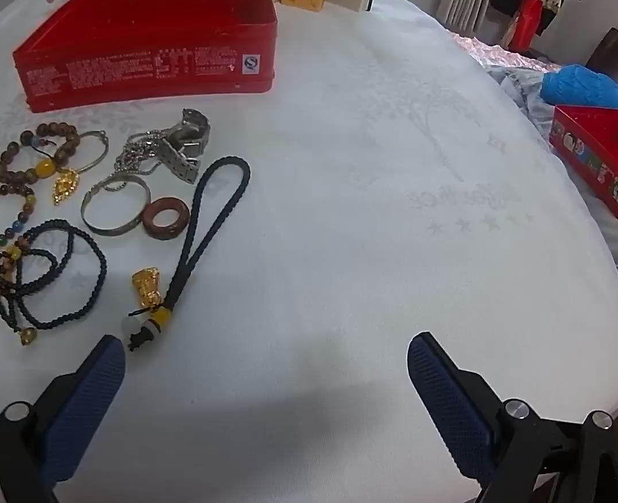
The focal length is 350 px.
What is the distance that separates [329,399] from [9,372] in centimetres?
17.5

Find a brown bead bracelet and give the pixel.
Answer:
(38, 150)

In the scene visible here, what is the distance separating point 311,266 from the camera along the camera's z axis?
203mm

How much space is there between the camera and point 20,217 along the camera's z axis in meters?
0.18

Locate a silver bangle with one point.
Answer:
(115, 207)

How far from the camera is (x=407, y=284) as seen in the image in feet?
0.68

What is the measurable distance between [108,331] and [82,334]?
0.02 meters

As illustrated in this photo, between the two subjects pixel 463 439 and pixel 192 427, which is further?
pixel 192 427

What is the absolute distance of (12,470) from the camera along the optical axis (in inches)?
1.52

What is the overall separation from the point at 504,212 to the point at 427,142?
0.301ft

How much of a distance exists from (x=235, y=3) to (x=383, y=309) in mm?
446

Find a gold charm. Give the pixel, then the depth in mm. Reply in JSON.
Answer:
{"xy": [147, 288], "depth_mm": 176}

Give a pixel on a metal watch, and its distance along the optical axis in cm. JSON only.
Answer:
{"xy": [187, 144], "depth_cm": 22.7}

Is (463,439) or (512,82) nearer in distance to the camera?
(463,439)

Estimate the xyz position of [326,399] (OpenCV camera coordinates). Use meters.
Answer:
(0.010, 0.072, 0.161)

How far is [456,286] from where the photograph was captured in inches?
8.30

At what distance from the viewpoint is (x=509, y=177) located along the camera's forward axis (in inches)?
11.41

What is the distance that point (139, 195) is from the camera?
0.21 meters

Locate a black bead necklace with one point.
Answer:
[50,281]

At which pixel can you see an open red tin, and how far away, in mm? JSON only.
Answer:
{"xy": [152, 41], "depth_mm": 228}

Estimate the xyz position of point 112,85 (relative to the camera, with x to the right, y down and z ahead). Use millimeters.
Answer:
(-171, -147, 250)

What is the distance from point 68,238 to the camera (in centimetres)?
18.1

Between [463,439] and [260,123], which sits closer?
[463,439]
